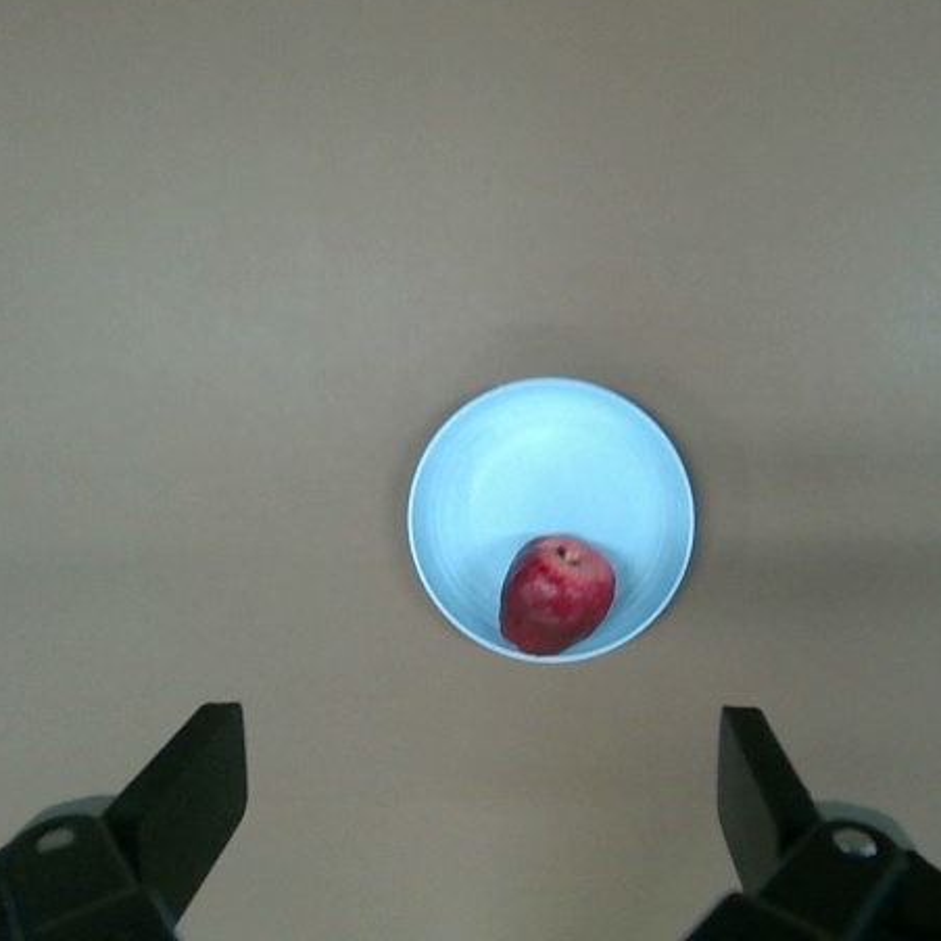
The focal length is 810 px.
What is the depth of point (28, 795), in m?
0.63
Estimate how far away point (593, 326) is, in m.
0.58
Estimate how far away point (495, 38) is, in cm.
56.2
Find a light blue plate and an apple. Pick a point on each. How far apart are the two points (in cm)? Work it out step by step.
Light blue plate: at (551, 455), depth ≈ 57.8 cm
Apple: at (560, 581), depth ≈ 53.3 cm
Gap across the image ≈ 8.2 cm
Depth gap = 57.8 − 53.3 = 4.5 cm
Total distance = √(gap across the image² + depth gap²) = √(8.2² + 4.5²) = 9.4 cm
